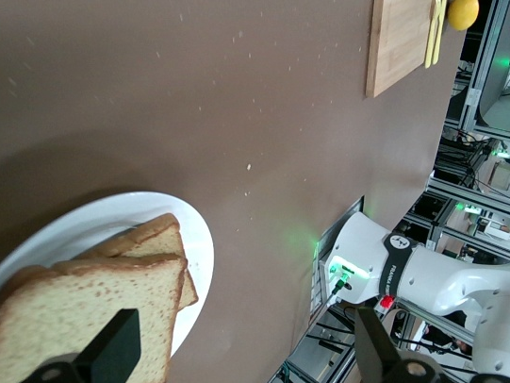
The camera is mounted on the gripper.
**Question:** The plate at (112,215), left or right of the fingertips, and how much?
**Answer:** Roughly 116mm left.

**Question:** How far ahead, along the approach direction, is the slice at (56,309) from the gripper fingers?
**Answer:** Something like 80mm.

**Question:** Test item: indicate whether the slice at (56,309) is located left or right of the gripper.
**Answer:** Hmm, left.

**Question:** What's the approach-axis offset to the plate from the fingertips?
**Answer:** It's 127mm.

